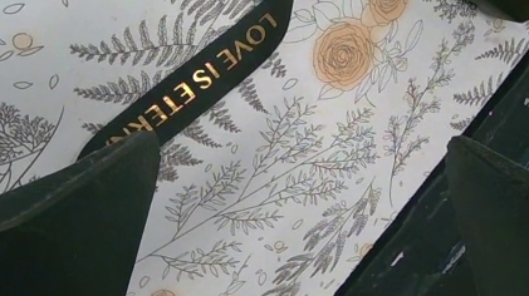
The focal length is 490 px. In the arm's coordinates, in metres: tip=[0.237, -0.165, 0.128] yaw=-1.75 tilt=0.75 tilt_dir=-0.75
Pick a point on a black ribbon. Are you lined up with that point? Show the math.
Black ribbon: at (196, 85)
Where the gripper would land, going straight down: (205, 69)
Error right in the picture ≈ -0.005 m
Error up in the picture ≈ -0.008 m
Picture right, in the arm's axes = (cos(yaw), sin(yaw)) = (cos(-1.75), sin(-1.75)) = (-0.178, -0.984)
Picture up, in the arm's axes = (-sin(yaw), cos(yaw)) = (0.984, -0.178)
Move = error right × picture right + error up × picture up = -0.005 × (-0.178, -0.984) + (-0.008) × (0.984, -0.178) = (-0.007, 0.006) m
Target = tip + move = (0.237, -0.165) + (-0.007, 0.006) = (0.230, -0.159) m
Length of the move = √((-0.007)² + 0.006²) = 0.009 m
Lined up (within 0.02 m)? 0.009 < 0.02, so yes
